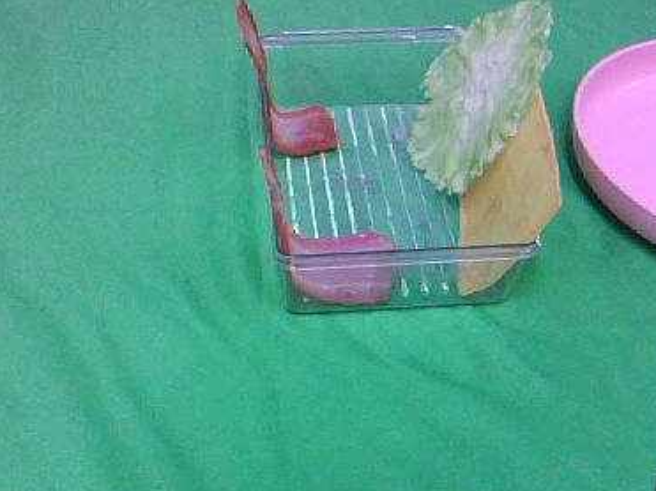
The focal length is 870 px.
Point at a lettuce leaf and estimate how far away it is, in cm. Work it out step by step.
Pixel: (480, 82)
Edges: (433, 183), (518, 2)
Apparent size = sqrt((518 - 433)**2 + (183 - 2)**2) = 200 px
Real size ~ 11.3 cm
Depth = focal length * real size / apparent size = 870 * 11.3 / 200 = 49.2 cm
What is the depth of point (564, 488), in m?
0.400
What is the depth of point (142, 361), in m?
0.435
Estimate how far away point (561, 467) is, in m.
0.407
